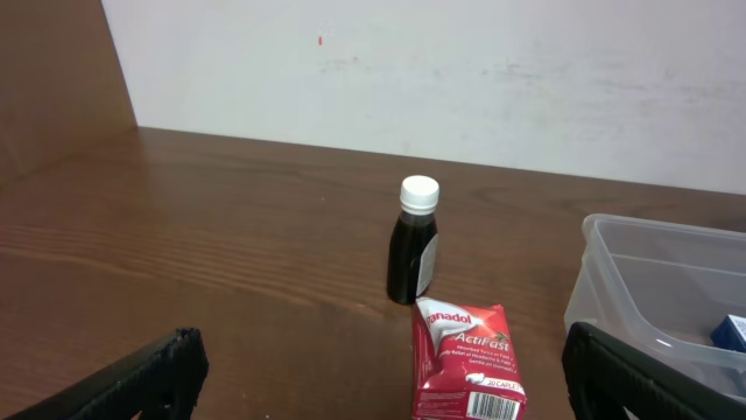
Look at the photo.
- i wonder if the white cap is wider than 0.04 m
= no
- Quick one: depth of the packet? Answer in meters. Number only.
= 0.237
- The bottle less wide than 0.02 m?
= no
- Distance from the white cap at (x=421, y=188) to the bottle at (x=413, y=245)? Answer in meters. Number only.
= 0.049
